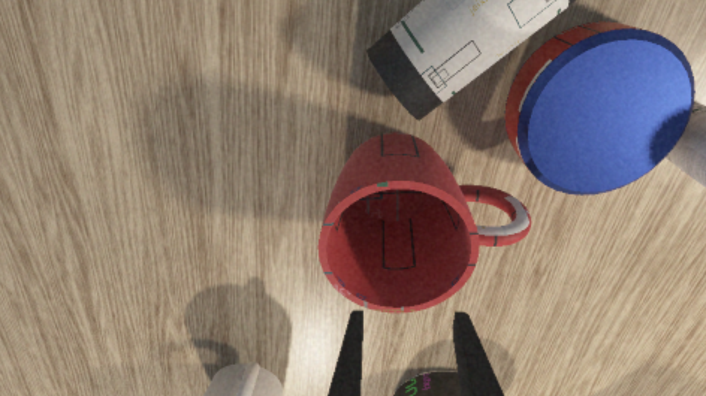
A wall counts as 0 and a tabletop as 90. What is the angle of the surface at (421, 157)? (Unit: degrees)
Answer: 4
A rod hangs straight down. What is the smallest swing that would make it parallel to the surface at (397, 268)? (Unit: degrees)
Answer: 3
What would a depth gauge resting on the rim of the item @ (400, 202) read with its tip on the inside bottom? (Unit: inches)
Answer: 3.0
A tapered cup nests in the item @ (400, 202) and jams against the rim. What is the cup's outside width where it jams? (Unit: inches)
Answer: 2.7
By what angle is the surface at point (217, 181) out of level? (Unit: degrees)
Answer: 0
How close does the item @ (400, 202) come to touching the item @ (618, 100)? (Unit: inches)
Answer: 0.6
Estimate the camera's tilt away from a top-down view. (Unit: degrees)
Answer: 28
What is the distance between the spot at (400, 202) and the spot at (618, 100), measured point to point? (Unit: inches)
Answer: 5.1
